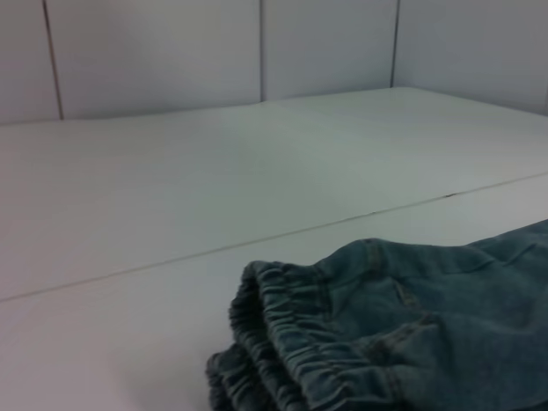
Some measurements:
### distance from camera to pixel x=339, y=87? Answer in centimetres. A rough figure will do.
124 cm

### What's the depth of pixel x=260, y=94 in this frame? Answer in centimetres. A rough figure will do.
113 cm

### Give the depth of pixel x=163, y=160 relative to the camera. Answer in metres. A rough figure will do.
0.73 m

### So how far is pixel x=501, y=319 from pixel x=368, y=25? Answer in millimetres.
1033 mm

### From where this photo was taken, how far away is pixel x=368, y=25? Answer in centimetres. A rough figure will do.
124 cm

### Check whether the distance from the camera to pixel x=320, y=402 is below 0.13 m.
no

